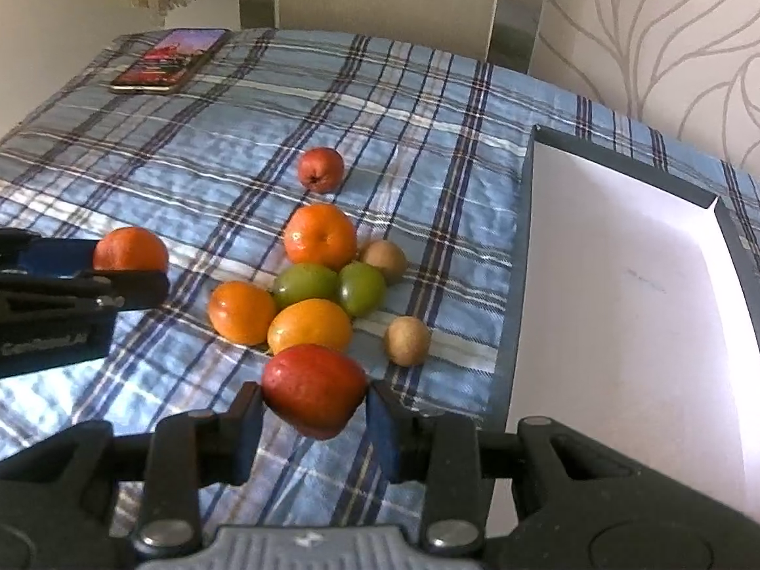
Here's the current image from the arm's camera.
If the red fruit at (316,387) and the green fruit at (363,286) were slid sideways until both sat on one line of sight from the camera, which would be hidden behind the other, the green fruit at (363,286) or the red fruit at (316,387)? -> the green fruit
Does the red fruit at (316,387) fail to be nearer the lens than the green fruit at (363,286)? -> no
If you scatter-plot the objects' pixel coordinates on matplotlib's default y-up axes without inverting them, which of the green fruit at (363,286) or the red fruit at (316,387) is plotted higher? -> the red fruit
